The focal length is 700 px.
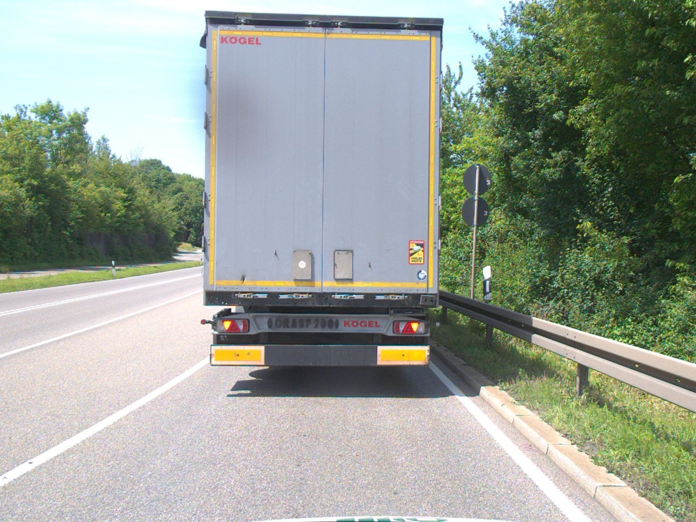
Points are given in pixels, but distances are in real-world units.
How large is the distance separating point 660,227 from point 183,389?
8.89 metres

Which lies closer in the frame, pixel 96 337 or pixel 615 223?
pixel 96 337

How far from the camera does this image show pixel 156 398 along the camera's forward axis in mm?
7518

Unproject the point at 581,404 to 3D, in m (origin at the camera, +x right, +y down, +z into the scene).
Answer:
(2.25, 1.32, 6.77)

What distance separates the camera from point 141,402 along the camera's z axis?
7.28 m

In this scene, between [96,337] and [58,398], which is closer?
[58,398]

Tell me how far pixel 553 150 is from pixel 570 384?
26.7 feet

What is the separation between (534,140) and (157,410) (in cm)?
1044

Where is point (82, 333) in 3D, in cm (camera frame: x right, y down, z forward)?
(-501, 131, 1332)

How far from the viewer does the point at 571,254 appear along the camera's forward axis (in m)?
14.7

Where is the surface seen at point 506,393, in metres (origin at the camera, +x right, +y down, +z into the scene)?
(1.71, 1.35, 7.53)

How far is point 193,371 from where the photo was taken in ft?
30.3

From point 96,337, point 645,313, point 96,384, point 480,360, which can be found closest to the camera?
point 96,384

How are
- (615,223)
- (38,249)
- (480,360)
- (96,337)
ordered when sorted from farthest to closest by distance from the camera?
1. (38,249)
2. (615,223)
3. (96,337)
4. (480,360)

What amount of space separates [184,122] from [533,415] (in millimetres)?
4439

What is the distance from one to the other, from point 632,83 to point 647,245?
3.06 m

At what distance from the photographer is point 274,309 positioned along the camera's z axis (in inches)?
322

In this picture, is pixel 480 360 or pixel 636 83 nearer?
pixel 480 360

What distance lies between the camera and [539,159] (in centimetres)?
1427

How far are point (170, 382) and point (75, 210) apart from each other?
57035mm

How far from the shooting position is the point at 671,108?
10320mm

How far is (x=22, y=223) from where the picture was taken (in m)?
50.3

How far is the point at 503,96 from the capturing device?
15056mm
